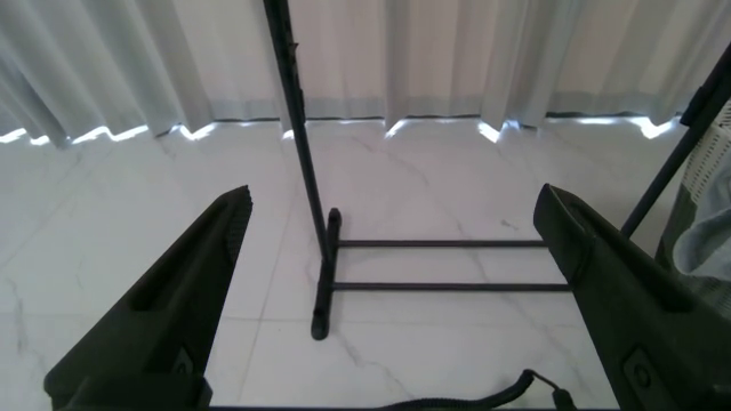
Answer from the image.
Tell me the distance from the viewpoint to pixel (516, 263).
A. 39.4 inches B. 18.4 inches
A
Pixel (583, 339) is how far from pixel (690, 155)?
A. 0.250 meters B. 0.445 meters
B
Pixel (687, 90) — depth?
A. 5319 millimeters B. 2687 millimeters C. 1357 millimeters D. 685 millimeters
C
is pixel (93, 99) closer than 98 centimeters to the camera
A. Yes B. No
B
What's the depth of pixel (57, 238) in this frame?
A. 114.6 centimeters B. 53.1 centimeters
A
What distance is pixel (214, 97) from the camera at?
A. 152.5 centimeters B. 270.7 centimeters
A
